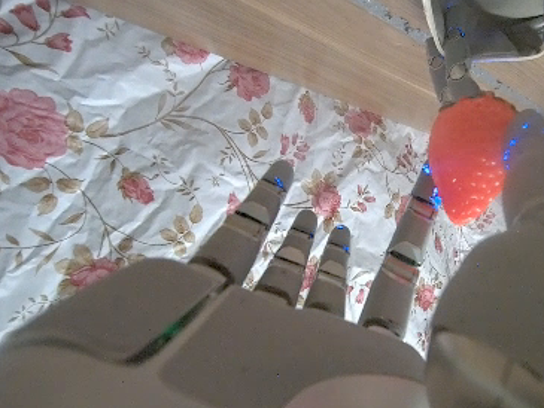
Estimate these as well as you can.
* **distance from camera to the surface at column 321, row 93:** 0.58 m.
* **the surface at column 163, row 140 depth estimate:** 0.50 m.
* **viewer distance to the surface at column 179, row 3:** 0.40 m.
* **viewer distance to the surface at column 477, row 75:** 0.38 m.
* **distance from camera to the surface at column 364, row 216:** 0.60 m.
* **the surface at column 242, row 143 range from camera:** 0.53 m.
